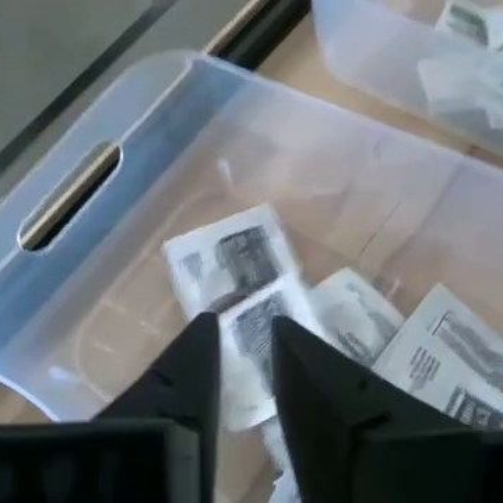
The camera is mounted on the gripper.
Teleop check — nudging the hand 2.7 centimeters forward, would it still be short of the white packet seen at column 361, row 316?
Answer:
Yep
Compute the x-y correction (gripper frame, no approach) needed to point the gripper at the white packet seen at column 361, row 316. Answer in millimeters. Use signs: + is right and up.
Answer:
[45, -21]
